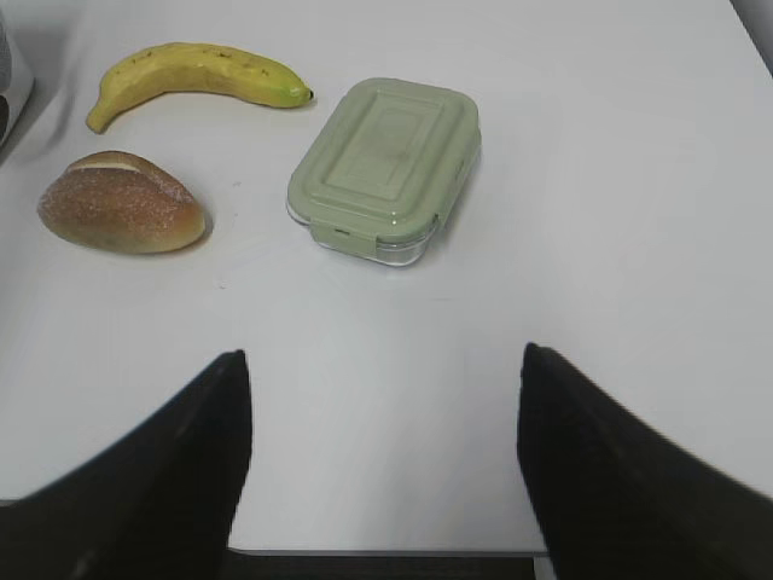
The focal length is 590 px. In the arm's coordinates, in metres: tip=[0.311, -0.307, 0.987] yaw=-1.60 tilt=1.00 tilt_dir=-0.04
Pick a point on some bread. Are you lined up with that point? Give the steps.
Bread: pixel (118, 203)
Going straight down, the gripper lands at: (373, 554)
Error right in the picture ≈ -0.166 m
Error up in the picture ≈ 0.207 m
Picture right, in the arm's axes = (cos(yaw), sin(yaw)) = (cos(-1.60), sin(-1.60)) = (-0.029, -1.000)
Picture up, in the arm's axes = (-sin(yaw), cos(yaw)) = (1.000, -0.029)
Move = error right × picture right + error up × picture up = -0.166 × (-0.029, -1.000) + 0.207 × (1.000, -0.029) = (0.212, 0.160) m
New position = tip + move = (0.311, -0.307) + (0.212, 0.160) = (0.523, -0.147) m
Length of the move = √(0.212² + 0.160²) = 0.266 m
Lined up (within 0.02 m)? 0.266 ≥ 0.02, so no
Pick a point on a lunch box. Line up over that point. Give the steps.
Lunch box: pixel (387, 167)
Going straight down, the gripper lands at: (373, 554)
Error right in the picture ≈ 0.010 m
Error up in the picture ≈ 0.220 m
Picture right, in the arm's axes = (cos(yaw), sin(yaw)) = (cos(-1.60), sin(-1.60)) = (-0.029, -1.000)
Picture up, in the arm's axes = (-sin(yaw), cos(yaw)) = (1.000, -0.029)
Move = error right × picture right + error up × picture up = 0.010 × (-0.029, -1.000) + 0.220 × (1.000, -0.029) = (0.220, -0.016) m
New position = tip + move = (0.311, -0.307) + (0.220, -0.016) = (0.531, -0.323) m
Length of the move = √(0.220² + (-0.016)²) = 0.221 m
Lined up already (within 0.02 m)? 0.221 ≥ 0.02, so no
